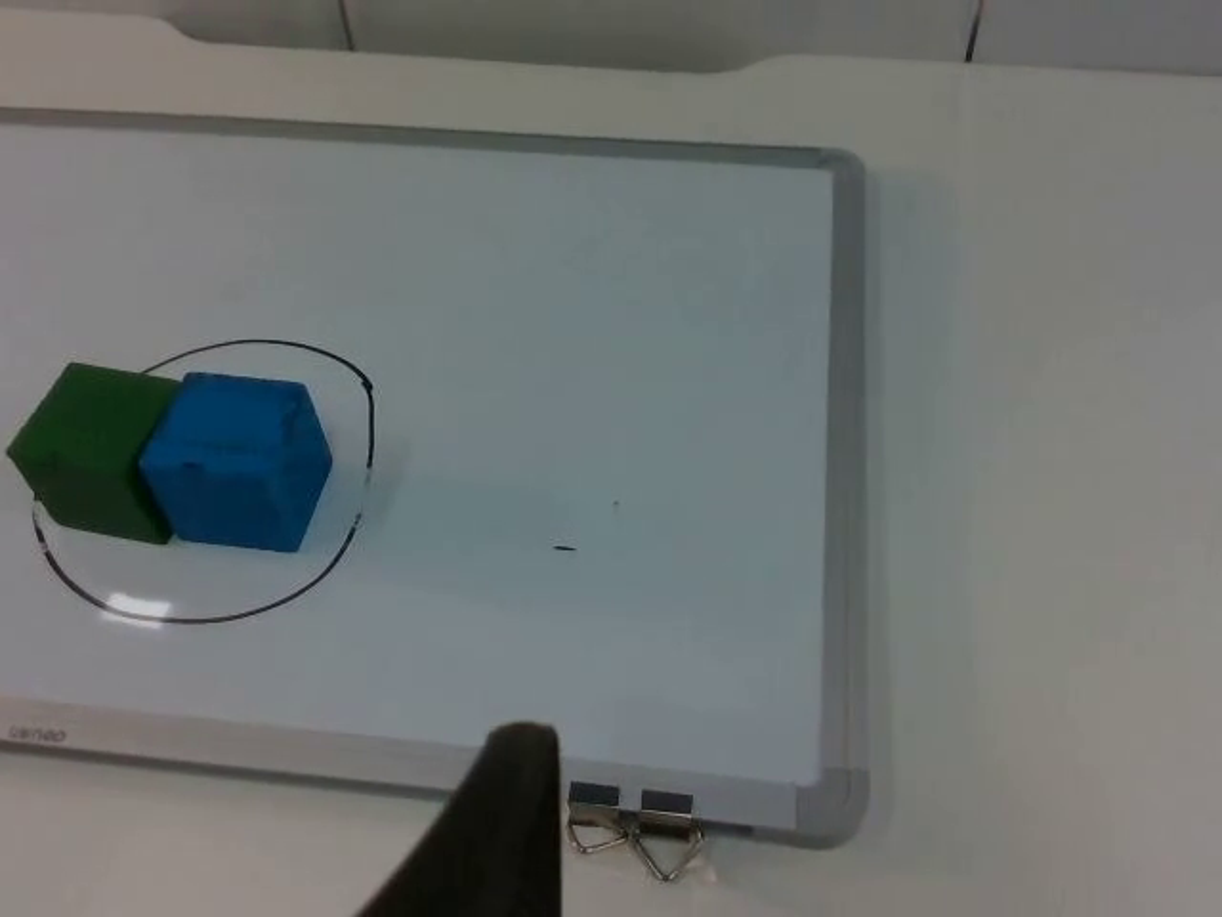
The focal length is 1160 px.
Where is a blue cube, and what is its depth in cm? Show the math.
Pixel: (235, 463)
Edge pixels: (144, 451), (329, 471)
Size in pixels = sqrt((329 - 144)**2 + (471 - 451)**2) = 186 px
Physical size ~ 7.3 cm
Depth = focal length * physical size / size in pixels = 1160 * 7.3 / 186 = 45.5 cm
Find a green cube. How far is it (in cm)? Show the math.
Pixel: (79, 447)
Edge pixels: (83, 527), (109, 369)
Size in pixels = sqrt((109 - 83)**2 + (527 - 369)**2) = 160 px
Physical size ~ 6.3 cm
Depth = focal length * physical size / size in pixels = 1160 * 6.3 / 160 = 45.7 cm
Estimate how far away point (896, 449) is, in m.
0.49
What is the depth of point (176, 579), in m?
0.46
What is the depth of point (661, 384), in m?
0.51
